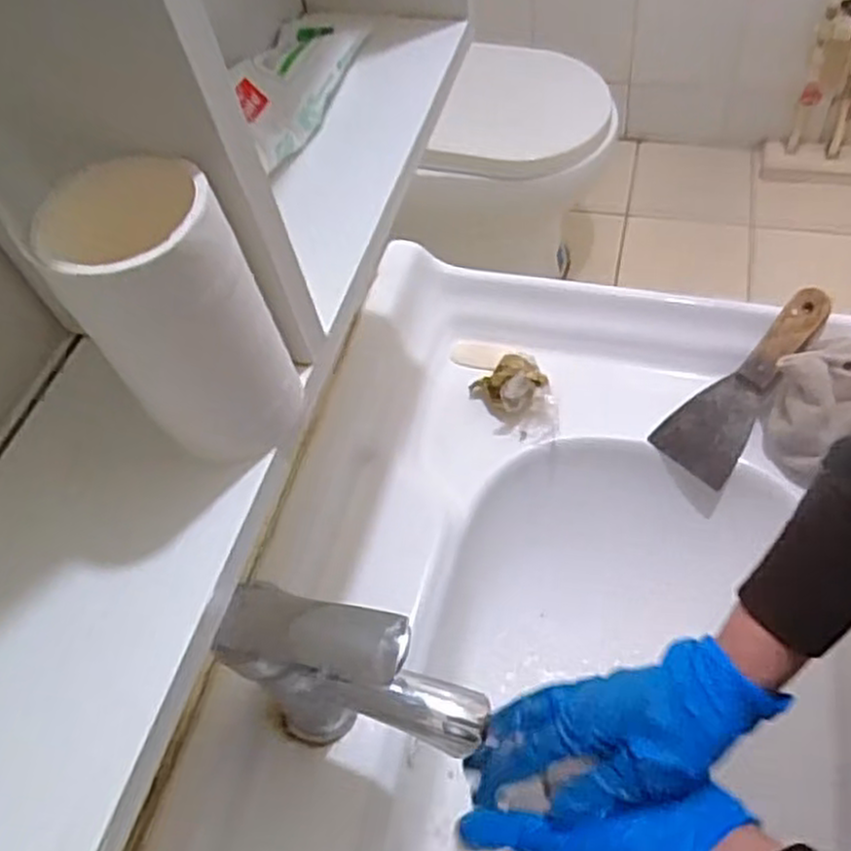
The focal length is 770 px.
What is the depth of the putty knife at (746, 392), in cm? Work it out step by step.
Edges: (814, 287), (690, 474)
Physical span across the view ~ 19.3 cm
Span in pixels = sqrt((814 - 690)**2 + (474 - 287)**2) = 224 px
Distance = focal length * physical span / span in pixels = 770 * 19.3 / 224 = 66.3 cm
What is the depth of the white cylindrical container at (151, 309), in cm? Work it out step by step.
Edges: (97, 162), (246, 460)
Physical span across the view ~ 10.7 cm
Span in pixels = sqrt((246 - 97)**2 + (460 - 162)**2) = 333 px
Distance = focal length * physical span / span in pixels = 770 * 10.7 / 333 = 24.7 cm
